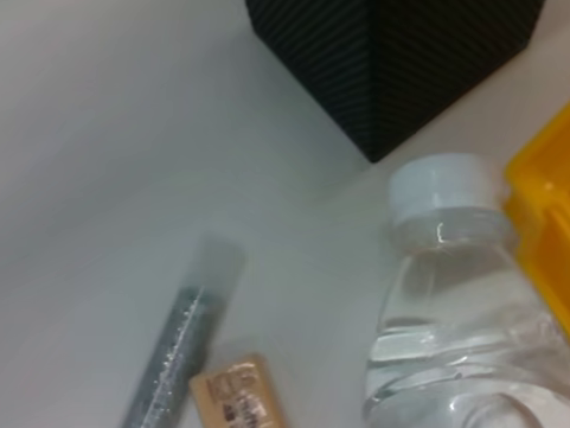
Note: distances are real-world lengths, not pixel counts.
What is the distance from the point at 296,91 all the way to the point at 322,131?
0.72 inches

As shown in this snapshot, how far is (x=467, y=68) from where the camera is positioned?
22.9 cm

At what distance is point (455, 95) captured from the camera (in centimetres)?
24.2

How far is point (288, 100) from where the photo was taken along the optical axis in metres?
0.26

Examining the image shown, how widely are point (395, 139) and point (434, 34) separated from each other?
49mm

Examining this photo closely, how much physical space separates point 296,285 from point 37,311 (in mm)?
86

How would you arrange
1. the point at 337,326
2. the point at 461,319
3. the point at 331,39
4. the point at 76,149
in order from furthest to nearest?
the point at 76,149, the point at 337,326, the point at 331,39, the point at 461,319

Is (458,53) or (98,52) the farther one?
(98,52)

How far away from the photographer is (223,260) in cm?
24.0

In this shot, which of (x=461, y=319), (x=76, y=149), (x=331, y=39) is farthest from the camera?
(x=76, y=149)

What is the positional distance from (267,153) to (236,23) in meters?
0.06

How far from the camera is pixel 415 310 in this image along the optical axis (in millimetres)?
187

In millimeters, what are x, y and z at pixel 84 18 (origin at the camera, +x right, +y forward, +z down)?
(-76, 279, -74)

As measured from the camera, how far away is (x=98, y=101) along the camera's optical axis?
0.27 metres

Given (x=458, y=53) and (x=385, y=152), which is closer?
(x=458, y=53)

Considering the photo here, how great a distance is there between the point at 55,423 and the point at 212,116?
0.12m

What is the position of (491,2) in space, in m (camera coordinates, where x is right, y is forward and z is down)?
(0.058, 0.202, -0.059)

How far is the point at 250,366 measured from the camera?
8.57 inches

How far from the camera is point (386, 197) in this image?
0.24m

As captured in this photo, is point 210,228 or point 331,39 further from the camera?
point 210,228

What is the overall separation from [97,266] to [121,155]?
0.134ft

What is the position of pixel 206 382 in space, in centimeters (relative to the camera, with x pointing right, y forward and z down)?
(-2.3, 21.6, 5.1)

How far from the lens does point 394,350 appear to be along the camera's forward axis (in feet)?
0.61
